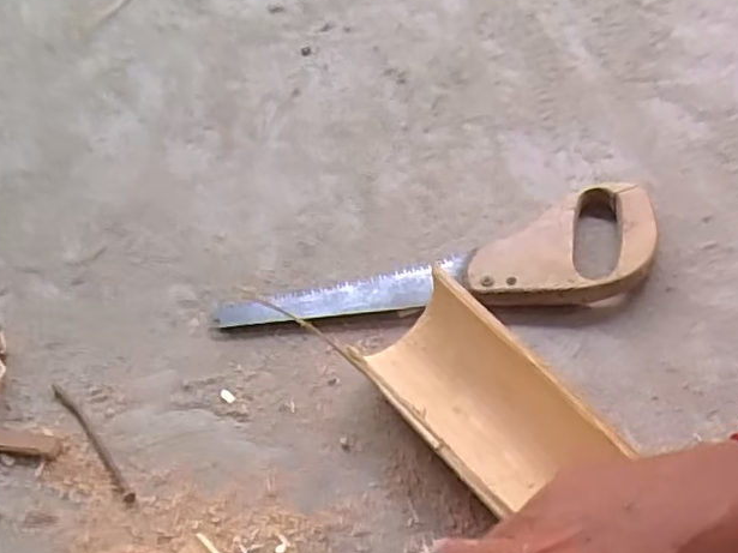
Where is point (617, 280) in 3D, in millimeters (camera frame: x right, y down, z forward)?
(172, 3, 496)

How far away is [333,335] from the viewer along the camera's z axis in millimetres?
510

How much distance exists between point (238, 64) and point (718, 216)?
43.8cm

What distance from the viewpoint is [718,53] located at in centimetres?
63.8

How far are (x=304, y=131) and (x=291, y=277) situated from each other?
0.148 metres

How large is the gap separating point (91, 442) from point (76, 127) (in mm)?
293

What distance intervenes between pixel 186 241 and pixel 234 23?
0.851 ft

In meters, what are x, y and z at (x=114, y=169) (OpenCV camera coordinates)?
(-0.203, -0.086, 0.621)

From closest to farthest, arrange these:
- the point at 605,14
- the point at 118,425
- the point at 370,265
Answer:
the point at 118,425
the point at 370,265
the point at 605,14

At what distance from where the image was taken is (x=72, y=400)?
19.78 inches

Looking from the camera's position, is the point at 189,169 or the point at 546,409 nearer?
the point at 546,409

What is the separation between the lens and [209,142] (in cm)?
63.2

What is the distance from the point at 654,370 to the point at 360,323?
20.0cm

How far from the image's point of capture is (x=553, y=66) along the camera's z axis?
656 mm

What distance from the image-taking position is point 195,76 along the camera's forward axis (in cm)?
68.9

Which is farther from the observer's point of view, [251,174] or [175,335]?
[251,174]

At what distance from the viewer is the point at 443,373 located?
47.7 centimetres

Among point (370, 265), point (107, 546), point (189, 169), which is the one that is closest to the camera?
point (107, 546)

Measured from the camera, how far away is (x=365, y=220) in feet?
1.879

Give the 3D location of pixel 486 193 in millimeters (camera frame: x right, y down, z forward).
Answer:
(93, -65, 572)

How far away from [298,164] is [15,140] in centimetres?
23.8

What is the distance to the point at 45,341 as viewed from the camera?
1.733 ft

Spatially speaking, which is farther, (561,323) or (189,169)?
(189,169)
